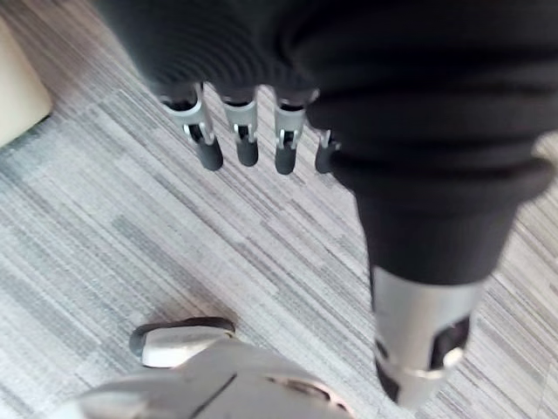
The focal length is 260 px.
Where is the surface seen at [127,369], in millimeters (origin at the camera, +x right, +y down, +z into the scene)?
(-272, 262, 453)

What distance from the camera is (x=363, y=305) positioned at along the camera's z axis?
590 mm

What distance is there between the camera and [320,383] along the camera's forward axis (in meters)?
0.188

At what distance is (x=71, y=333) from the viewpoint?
1.454 ft

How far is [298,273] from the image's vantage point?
1.856ft

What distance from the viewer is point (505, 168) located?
0.142 ft

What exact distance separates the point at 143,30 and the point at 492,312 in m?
0.860

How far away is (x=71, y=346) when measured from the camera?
44.0cm

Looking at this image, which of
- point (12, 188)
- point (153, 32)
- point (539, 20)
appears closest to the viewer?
point (539, 20)

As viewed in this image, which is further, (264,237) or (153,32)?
(264,237)

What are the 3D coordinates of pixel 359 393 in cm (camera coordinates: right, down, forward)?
(15.2, 36.3, 54.3)

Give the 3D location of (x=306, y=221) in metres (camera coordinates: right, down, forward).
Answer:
(0.047, 0.009, 0.599)

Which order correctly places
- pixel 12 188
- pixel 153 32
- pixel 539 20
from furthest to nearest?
pixel 12 188 > pixel 153 32 > pixel 539 20

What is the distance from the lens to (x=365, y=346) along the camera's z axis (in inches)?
22.47

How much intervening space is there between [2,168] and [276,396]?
621mm

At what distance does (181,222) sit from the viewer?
0.526 m

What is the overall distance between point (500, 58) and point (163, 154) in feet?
1.944

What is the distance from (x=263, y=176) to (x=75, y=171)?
0.360 metres

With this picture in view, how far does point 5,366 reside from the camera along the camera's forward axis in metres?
0.408

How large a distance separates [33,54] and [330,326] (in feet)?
2.683

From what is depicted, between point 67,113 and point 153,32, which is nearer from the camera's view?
point 153,32

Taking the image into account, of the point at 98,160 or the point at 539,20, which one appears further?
the point at 98,160

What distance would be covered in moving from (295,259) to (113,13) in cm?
53.2
